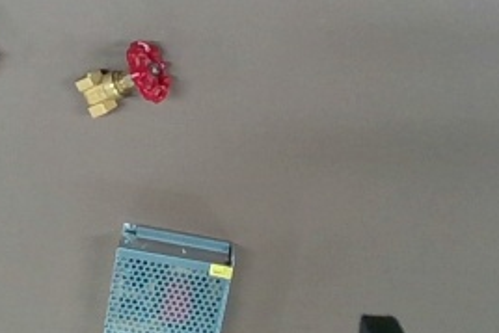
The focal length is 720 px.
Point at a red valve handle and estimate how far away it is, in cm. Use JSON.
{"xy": [144, 56], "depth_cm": 56.9}
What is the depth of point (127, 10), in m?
0.60
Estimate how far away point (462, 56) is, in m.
0.60
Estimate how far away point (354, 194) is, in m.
0.63
